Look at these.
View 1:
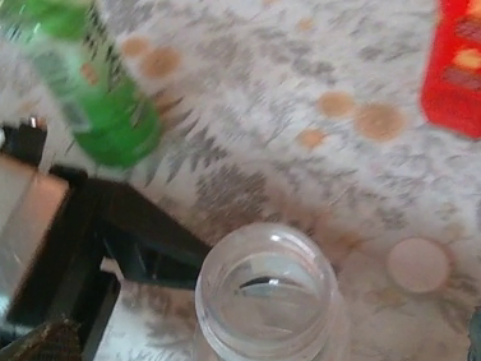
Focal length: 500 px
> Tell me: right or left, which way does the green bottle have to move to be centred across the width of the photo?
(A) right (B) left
A
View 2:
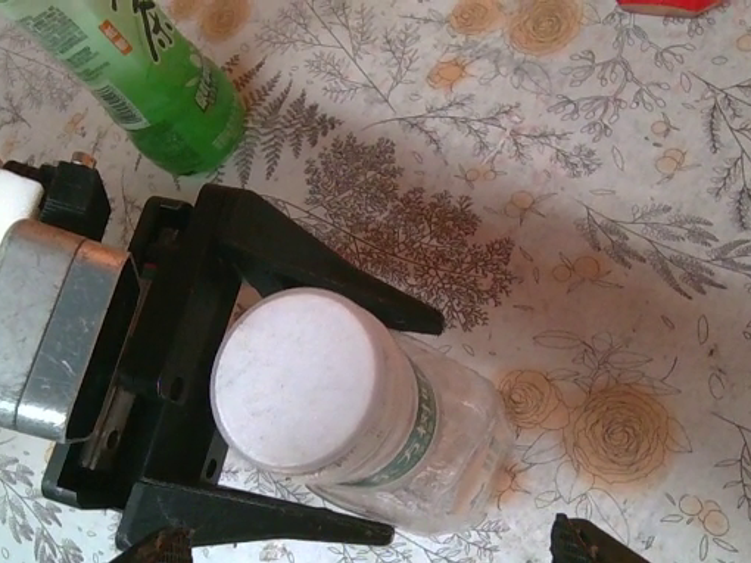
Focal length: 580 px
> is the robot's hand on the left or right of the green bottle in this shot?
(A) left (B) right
B
